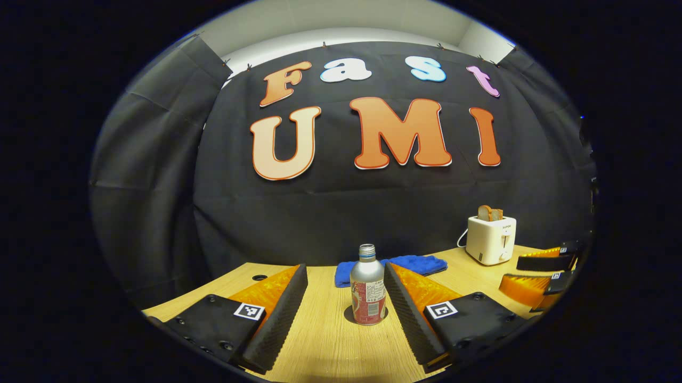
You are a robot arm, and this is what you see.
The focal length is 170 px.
What's the camera depth reading for the spot at pixel <426, 238> (centimeters)? Answer in a sentence. Answer: It's roughly 52.1 cm from the lens.
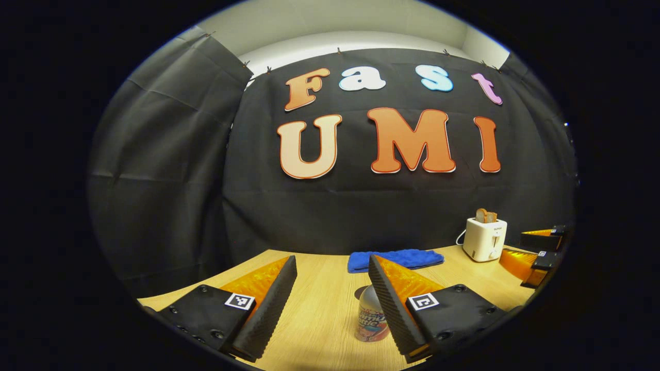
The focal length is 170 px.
What's the camera depth reading for the spot at pixel <259, 212> (centimeters)? Answer in a sentence. Answer: It's roughly 62.3 cm from the lens.
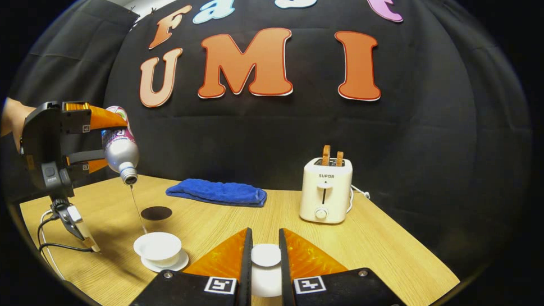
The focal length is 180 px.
What's the camera depth reading for the spot at pixel <374, 250> (centimeters)? Answer in a sentence. Answer: It's roughly 26.1 cm from the lens.
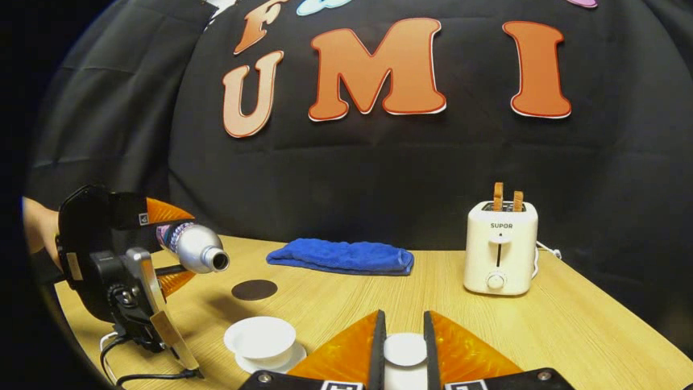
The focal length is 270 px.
What's the camera depth reading for the spot at pixel <517, 110> (centimeters)? Answer in a sentence. Answer: It's roughly 44.2 cm from the lens.
